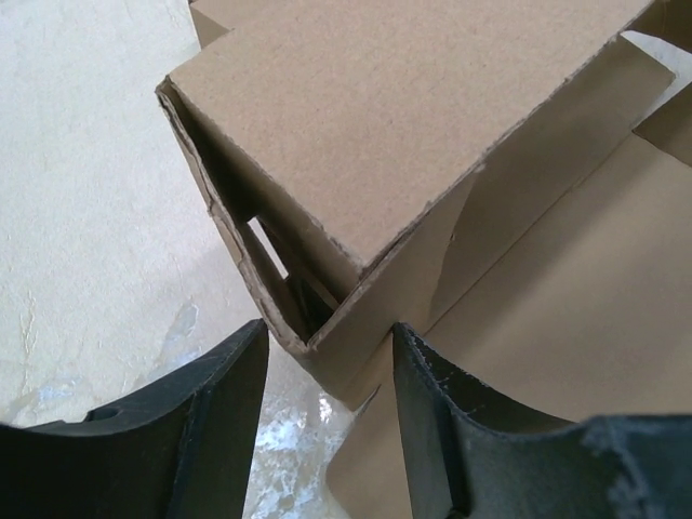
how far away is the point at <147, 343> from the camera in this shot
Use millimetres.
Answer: 245 mm
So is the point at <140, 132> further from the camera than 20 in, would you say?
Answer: nope
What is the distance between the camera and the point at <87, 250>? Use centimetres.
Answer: 27 cm
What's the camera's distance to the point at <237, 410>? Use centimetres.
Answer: 10 cm
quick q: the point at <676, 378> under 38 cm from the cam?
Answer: yep
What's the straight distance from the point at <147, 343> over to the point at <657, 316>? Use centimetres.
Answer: 30 cm
